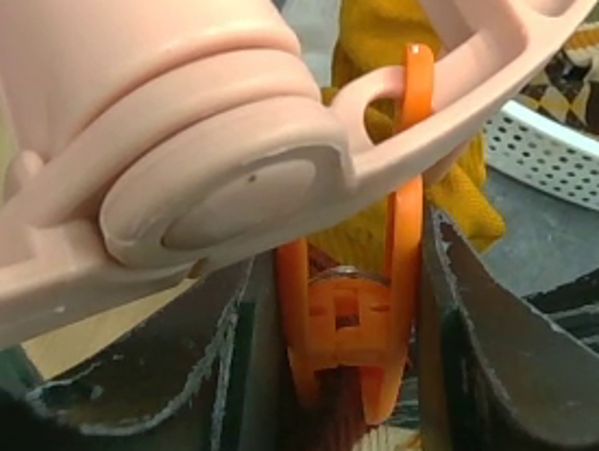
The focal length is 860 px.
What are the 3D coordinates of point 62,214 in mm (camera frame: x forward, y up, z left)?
(77, 1, 21)

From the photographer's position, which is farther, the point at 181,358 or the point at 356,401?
the point at 356,401

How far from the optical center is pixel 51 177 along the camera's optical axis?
76 millimetres

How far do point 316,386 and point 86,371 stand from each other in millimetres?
62

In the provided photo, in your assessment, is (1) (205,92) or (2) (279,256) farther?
(2) (279,256)

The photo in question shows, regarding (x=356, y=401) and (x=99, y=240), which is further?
(x=356, y=401)

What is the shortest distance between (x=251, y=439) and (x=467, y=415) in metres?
0.024

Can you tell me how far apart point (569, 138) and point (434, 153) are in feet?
1.515

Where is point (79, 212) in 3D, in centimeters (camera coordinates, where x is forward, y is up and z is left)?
(7.8, 0.1, 1.9)

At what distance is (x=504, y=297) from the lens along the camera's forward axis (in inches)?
4.08

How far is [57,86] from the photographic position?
0.250ft

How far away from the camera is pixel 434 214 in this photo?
13.9cm

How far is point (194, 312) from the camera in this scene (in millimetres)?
101

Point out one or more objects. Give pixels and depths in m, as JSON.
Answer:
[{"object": "orange clip", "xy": [404, 249], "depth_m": 0.123}]

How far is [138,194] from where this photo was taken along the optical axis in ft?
0.239

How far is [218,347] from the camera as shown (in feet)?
0.297

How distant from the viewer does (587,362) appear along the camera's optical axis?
84 mm

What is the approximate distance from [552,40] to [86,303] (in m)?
0.069
